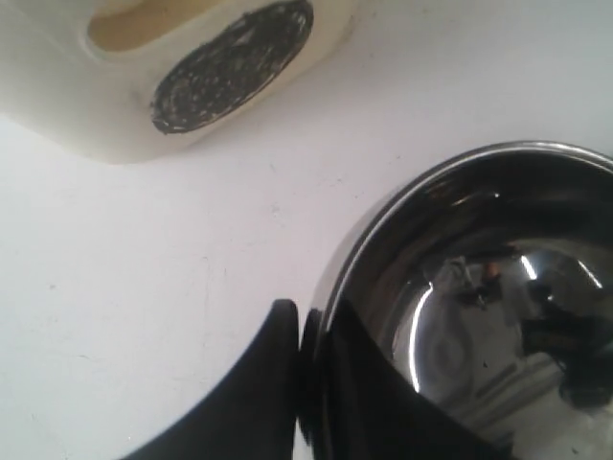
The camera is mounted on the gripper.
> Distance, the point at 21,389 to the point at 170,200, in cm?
9.6 cm
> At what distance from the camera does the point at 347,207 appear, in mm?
216 mm
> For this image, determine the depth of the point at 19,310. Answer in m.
0.199 m
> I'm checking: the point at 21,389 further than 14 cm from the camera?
Yes
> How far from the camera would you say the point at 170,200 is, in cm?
21.2 cm
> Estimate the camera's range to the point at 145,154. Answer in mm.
191 mm
